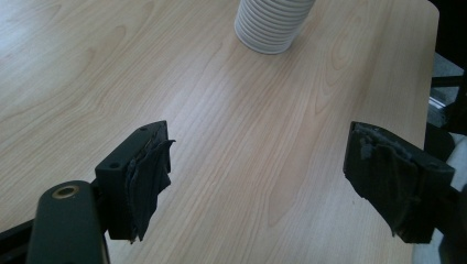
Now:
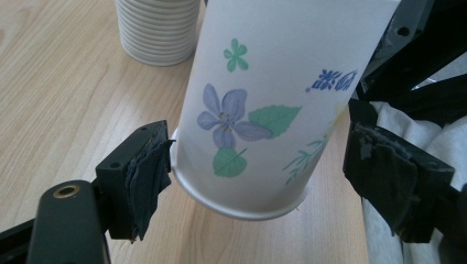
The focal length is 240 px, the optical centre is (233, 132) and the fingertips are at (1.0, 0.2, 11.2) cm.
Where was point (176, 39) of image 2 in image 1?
[283, 32]
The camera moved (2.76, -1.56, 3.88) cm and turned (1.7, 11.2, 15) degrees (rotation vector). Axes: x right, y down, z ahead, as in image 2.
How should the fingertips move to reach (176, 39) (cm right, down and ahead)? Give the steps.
Same point in image 1: (283, 32)
Lens distortion: small
Corrected for the turn = (283, 32) rotated by (-1.7, -11.2, -15) degrees = (210, 38)
Disparity in x = 210 - 176 = 34 px
Pixels from centre = 210 - 233 = -23 px
Depth = (focal length * move right - pixels from centre * move ahead) / disparity = (240 * 2.76 - (-23) * 3.88) / 34 = (662.4 - (-89.24)) / 34 = 751.64 / 34 = 22.1 cm
Right of the camera = (x - centre x) * depth / focal length = (176 - 233) * 22.1 / 240 = -5.2 cm
Down from the camera = (y - centre y) * depth / focal length = (39 - 132) * 22.1 / 240 = -8.6 cm
From the fingertips = (right, down, depth) - fingertips = (-5.2, -8.6, 22.1) - (1.0, 0.2, 11.2) = (-6.2, -8.8, 10.9) cm
Between the fingers? no
